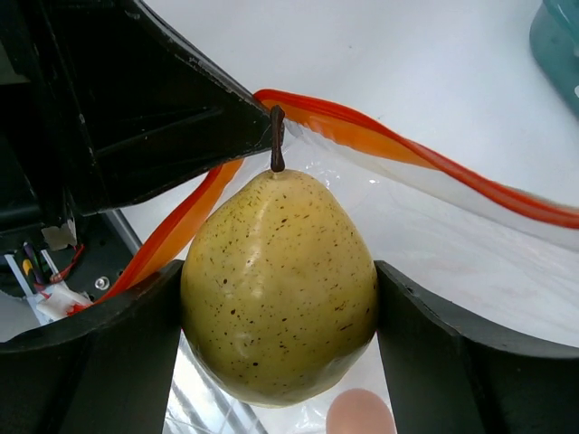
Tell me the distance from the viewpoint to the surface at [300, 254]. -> 10.4 cm.
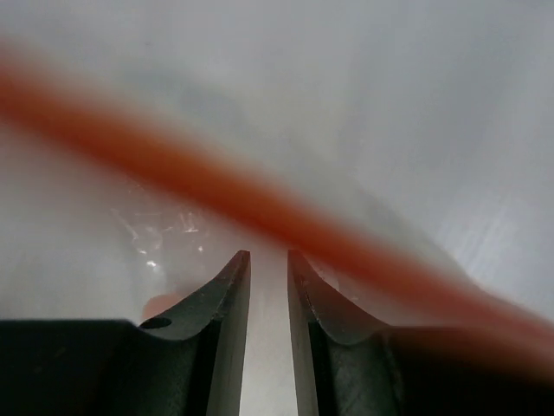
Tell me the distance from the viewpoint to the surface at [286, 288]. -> 24.0 cm.
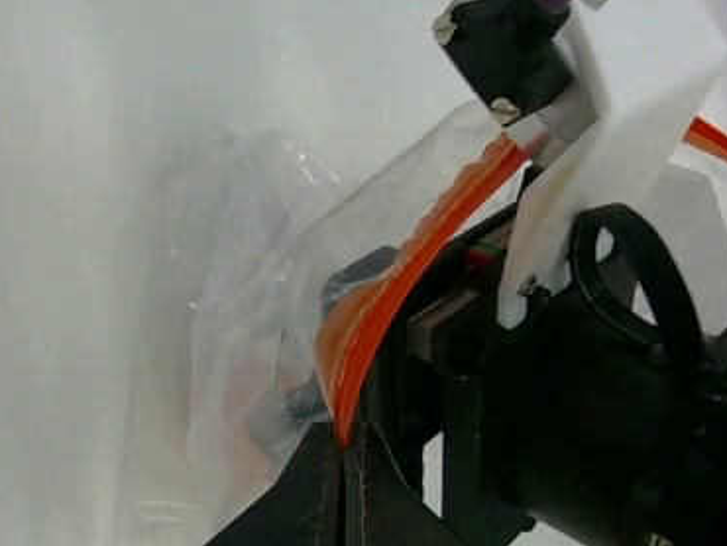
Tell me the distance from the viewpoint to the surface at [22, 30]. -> 30.3 cm.
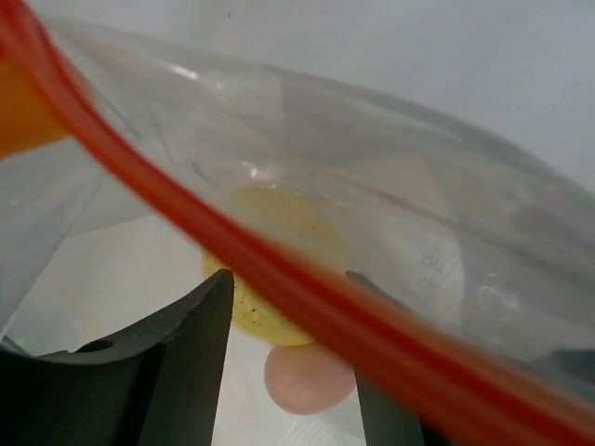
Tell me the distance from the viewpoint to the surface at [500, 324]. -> 21.2 cm.
